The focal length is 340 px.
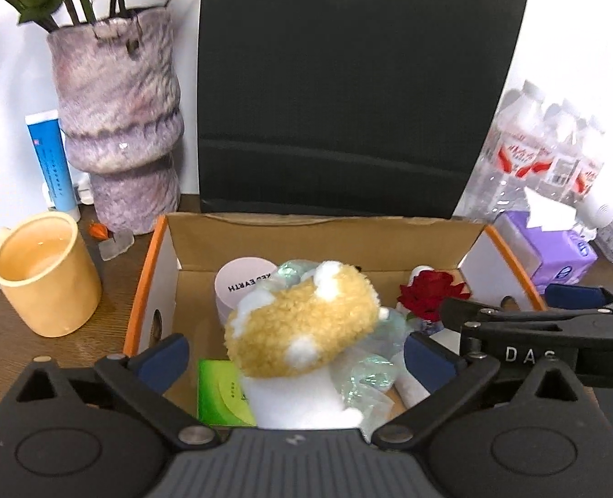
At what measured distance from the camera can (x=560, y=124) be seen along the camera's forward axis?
0.34 m

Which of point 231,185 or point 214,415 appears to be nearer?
point 214,415

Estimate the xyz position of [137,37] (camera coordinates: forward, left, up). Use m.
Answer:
(0.216, 0.139, 0.176)

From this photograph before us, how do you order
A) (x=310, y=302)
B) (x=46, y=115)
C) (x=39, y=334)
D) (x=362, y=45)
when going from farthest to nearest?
(x=46, y=115) → (x=39, y=334) → (x=362, y=45) → (x=310, y=302)

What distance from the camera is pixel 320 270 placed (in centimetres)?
21.4

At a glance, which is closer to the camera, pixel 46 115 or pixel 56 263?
pixel 56 263

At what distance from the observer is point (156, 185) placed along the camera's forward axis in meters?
0.34

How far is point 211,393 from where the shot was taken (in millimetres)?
217

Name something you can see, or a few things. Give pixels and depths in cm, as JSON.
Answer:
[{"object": "yellow plush toy", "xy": [305, 322], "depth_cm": 19.2}]

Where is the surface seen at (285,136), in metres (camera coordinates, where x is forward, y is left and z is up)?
(0.274, 0.017, 0.095)

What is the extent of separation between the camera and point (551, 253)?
12.84 inches

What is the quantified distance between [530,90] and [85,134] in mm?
480

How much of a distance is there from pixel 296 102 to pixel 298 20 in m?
0.07

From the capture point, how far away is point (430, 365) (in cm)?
11.4

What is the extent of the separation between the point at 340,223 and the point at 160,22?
0.815 feet

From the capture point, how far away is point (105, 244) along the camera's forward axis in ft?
1.07

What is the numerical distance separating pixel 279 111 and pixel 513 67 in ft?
1.03

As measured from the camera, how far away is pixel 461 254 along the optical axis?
363mm
